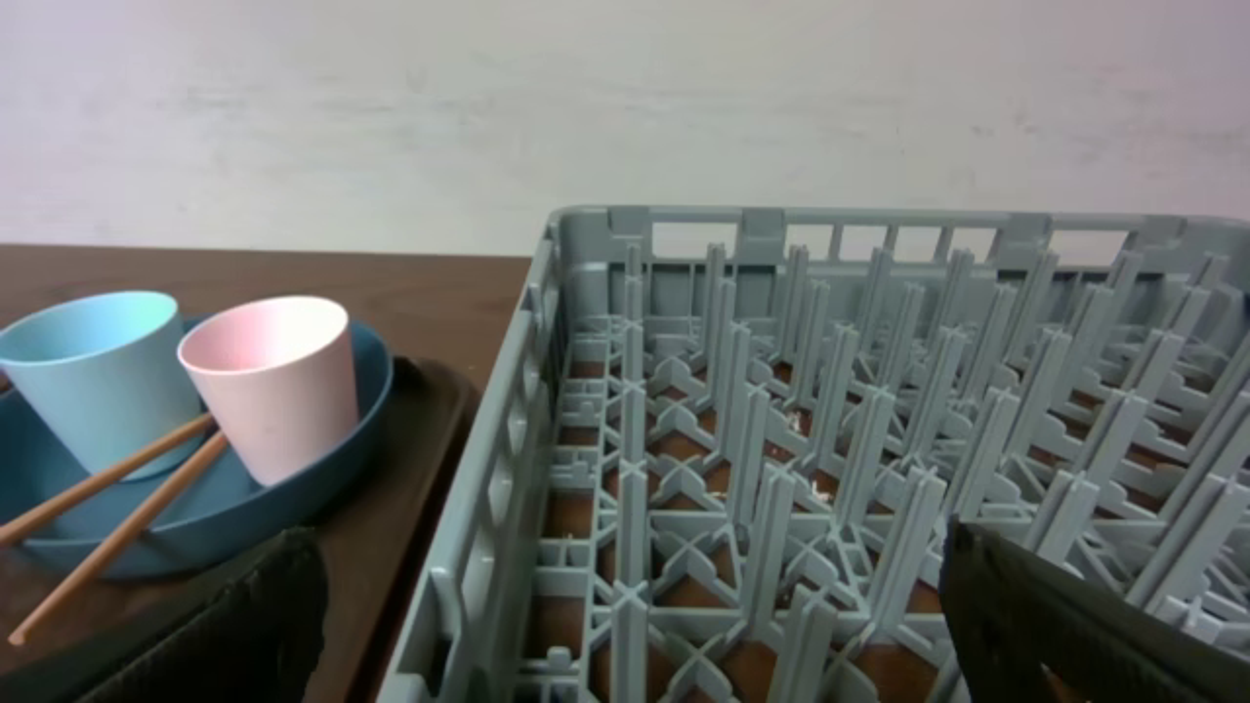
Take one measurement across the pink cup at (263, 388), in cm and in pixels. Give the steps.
Actual size ≈ 7.0 cm
Edges: (216, 417), (350, 337)
Size in pixels = √((350 - 216)² + (417 - 337)²) = 156 px
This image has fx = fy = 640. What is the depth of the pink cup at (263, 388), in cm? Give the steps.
Depth = focal length · actual size / size in pixels = 640 · 7.0 / 156 = 28.7 cm
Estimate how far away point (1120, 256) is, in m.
0.420
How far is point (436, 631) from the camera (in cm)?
17.8
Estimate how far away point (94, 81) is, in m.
0.554
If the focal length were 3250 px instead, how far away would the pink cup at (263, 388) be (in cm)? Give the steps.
Depth = focal length · actual size / size in pixels = 3250 · 7.0 / 156 = 145.8 cm
